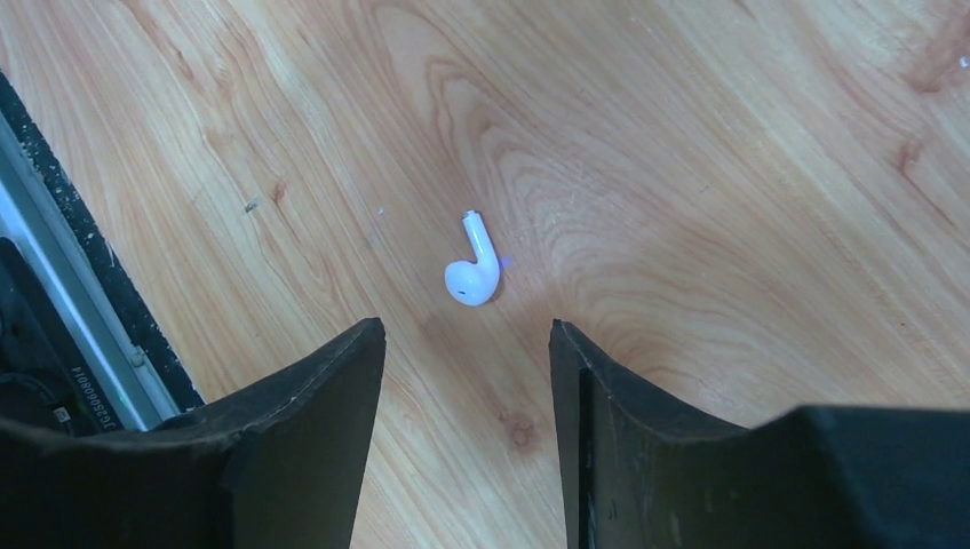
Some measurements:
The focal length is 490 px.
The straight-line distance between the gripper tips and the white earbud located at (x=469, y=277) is 3 cm.
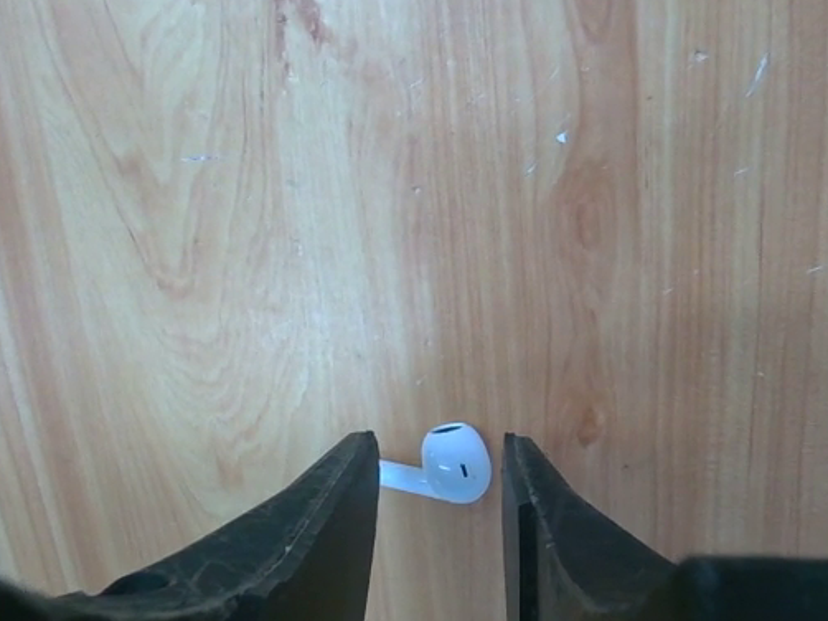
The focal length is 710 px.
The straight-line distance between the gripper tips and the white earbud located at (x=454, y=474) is 2 cm.
